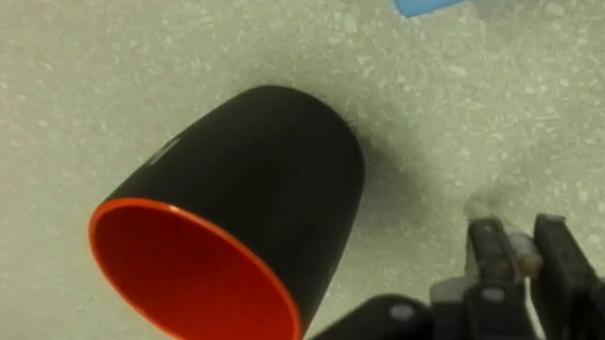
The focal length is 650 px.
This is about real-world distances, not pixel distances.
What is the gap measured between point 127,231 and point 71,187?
17.3 centimetres

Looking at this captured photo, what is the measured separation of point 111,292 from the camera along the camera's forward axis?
0.50 metres

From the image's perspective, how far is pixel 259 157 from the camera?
0.798ft

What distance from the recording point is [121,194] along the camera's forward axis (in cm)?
23.4

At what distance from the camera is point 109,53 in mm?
325

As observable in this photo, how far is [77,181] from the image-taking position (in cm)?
41.5

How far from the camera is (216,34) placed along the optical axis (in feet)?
0.94

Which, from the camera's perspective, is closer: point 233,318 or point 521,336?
point 521,336

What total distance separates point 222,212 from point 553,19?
0.419ft

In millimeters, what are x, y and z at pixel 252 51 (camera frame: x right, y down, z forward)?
(-20, -50, 282)

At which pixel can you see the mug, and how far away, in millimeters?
[269,173], 239 millimeters

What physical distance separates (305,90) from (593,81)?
0.12 meters

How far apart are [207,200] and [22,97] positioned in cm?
20.4

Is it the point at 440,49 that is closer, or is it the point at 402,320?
the point at 402,320

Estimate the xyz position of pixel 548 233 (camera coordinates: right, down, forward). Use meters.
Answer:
(0.059, 0.015, 0.151)

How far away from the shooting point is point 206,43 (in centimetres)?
29.1

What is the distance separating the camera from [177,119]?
33.4 cm

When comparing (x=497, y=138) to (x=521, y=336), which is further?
(x=497, y=138)
